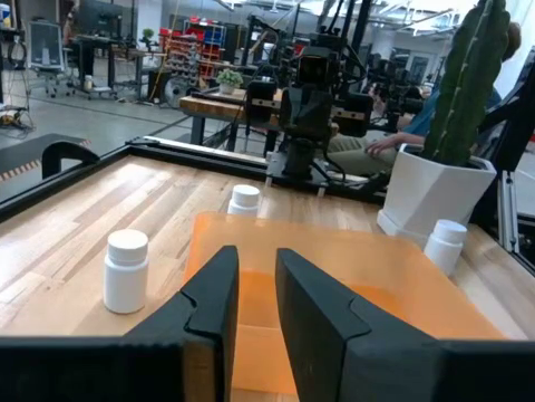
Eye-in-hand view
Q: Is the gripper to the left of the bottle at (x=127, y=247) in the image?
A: No
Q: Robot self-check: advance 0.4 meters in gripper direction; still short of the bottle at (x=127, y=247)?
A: No
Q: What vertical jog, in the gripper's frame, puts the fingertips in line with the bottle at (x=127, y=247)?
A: Down by 0.086 meters
